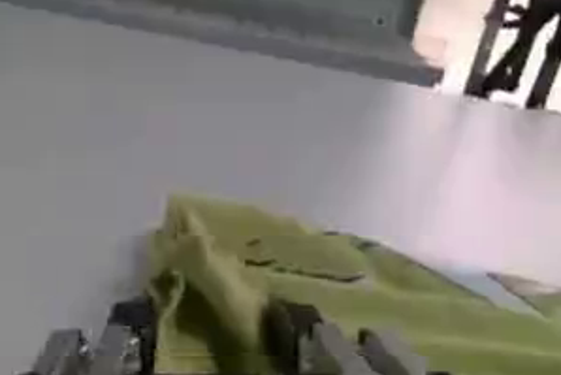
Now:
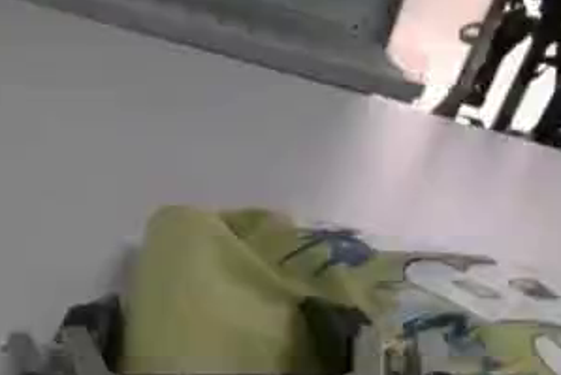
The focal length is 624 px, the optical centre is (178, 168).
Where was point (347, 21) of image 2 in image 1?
[372, 16]
